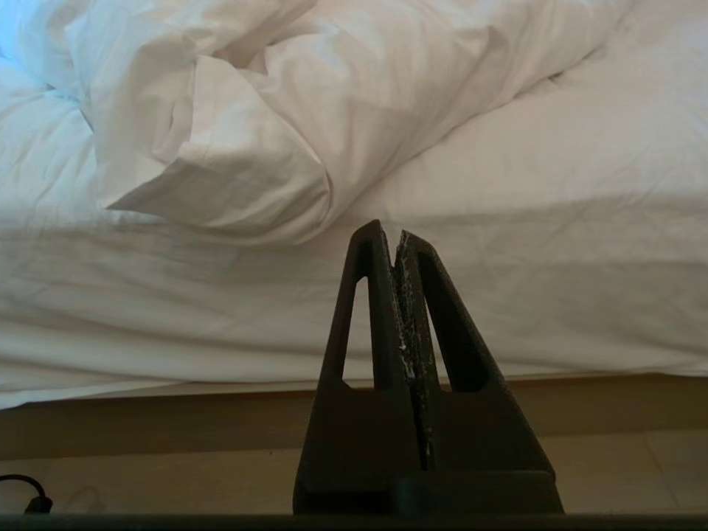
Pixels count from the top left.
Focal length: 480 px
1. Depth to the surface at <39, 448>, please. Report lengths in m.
about 0.810m
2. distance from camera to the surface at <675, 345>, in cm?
about 52.9cm
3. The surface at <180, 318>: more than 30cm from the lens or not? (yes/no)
yes
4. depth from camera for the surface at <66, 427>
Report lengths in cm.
about 79.1cm
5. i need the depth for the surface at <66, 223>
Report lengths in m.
about 0.437m
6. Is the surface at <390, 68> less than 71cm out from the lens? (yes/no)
yes
